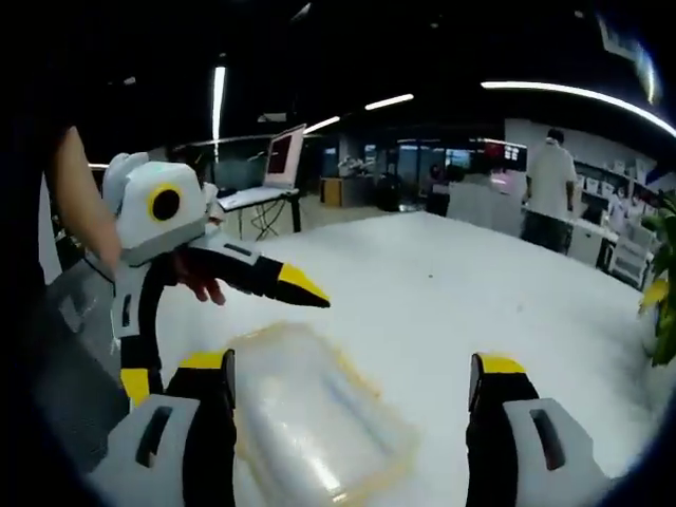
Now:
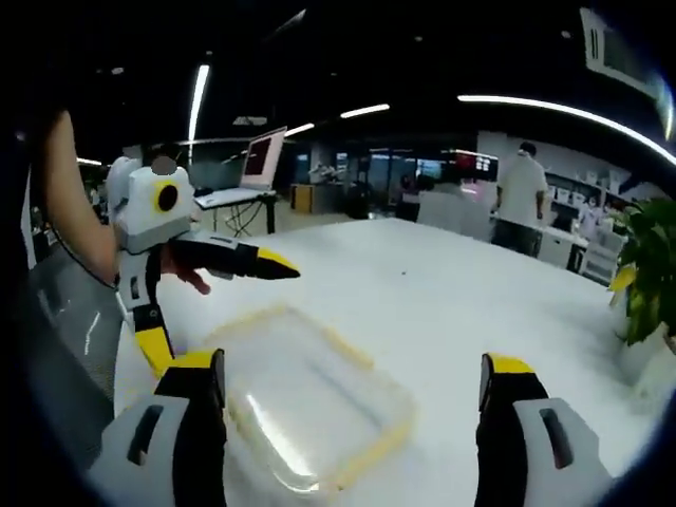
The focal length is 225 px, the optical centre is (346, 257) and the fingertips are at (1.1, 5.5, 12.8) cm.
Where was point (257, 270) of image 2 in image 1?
[277, 292]
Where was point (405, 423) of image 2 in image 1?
[412, 451]
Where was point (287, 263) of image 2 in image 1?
[311, 287]
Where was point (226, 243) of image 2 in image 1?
[243, 255]
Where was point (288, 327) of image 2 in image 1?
[304, 342]
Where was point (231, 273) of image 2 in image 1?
[248, 290]
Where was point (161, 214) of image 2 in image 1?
[158, 224]
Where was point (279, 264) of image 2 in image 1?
[302, 289]
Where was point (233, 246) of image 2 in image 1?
[252, 260]
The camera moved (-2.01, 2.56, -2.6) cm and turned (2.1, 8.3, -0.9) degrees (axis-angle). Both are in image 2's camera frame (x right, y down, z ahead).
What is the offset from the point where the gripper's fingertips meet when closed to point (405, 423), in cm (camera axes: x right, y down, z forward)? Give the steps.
In image 1: (412, 451)
Lens distortion: too large to triangulate
Depth by eye ≈ 16.7 cm
Right of the camera ≈ 5.6 cm
Down from the camera ≈ 16.0 cm
From the fingertips = (right, down, depth) − fingertips = (5.6, 16.0, 16.7) − (1.1, 5.5, 12.8) = (4.5, 10.5, 3.9) cm
If I closed now, would that point be between the fingertips? no
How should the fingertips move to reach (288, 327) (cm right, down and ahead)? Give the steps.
In image 1: (304, 342)
Lens distortion: small
Corrected for the turn = (304, 342) rotated by (-2.1, -8.3, 0.9) degrees = (267, 354)
Shift in y = 354 − 327 = 27 px
Pixels from centre = 354 − 257 = 97 px
Depth = (focal length × move down − pixels from centre × move ahead) ÷ shift = (225 × 2.56 − 97 × (-2.6)) ÷ 27 = (576 − (-252.2)) ÷ 27 = 828.2 ÷ 27 = 30.7 cm
Right of the camera ≈ -8.4 cm
Down from the camera ≈ 10.3 cm
From the fingertips = (right, down, depth) − fingertips = (-8.4, 10.3, 30.7) − (1.1, 5.5, 12.8) = (-9.5, 4.8, 17.9) cm
If I closed now, would that point be between the fingertips? no
